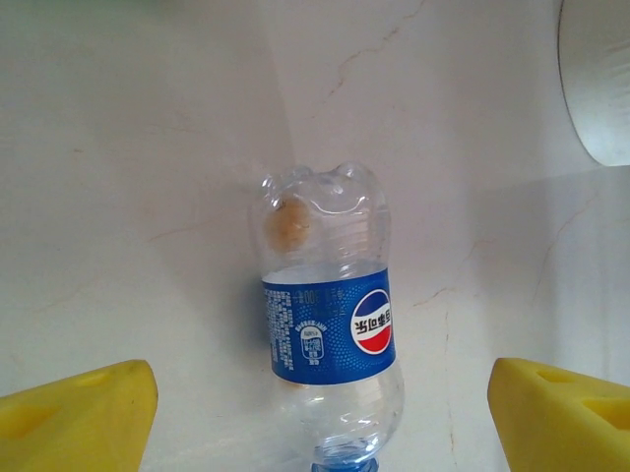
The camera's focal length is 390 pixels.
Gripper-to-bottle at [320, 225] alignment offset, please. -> left by 0.0 cm / up by 0.8 cm
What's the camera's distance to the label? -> 15.0 cm
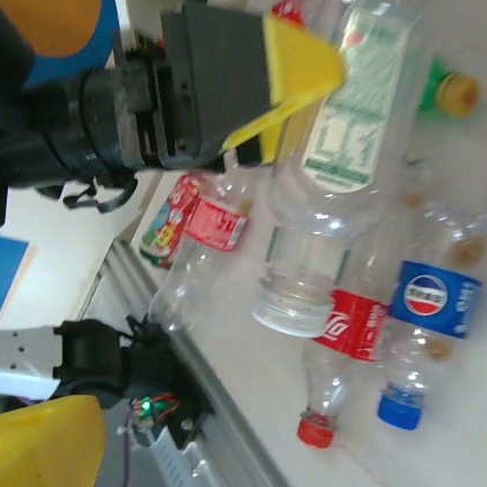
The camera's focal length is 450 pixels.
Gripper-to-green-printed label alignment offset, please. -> right by 2.1 cm / up by 3.2 cm
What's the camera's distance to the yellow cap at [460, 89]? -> 33.2 cm
